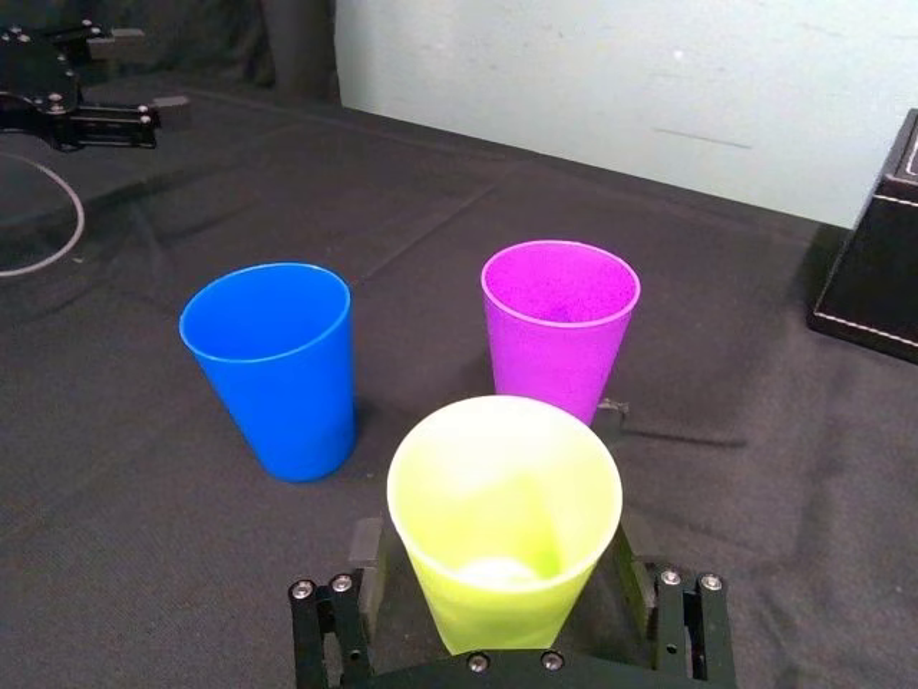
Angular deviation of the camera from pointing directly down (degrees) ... 50
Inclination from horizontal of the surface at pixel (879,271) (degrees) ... 89
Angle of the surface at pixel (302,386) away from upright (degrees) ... 6
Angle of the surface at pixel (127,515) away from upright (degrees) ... 90
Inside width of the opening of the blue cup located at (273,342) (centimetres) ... 5.7
